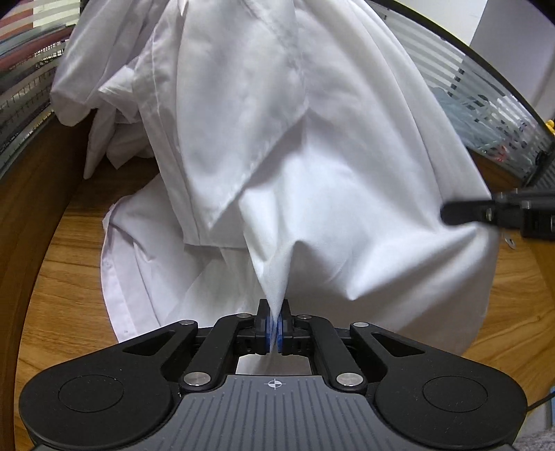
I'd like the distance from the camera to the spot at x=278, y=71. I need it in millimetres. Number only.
139
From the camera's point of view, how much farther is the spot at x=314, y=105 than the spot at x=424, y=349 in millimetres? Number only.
77
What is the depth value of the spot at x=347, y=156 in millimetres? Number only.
169
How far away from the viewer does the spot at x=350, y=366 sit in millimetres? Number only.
70
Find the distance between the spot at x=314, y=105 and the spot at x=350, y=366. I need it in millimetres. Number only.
150
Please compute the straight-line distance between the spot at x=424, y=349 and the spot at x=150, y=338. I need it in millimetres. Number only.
99
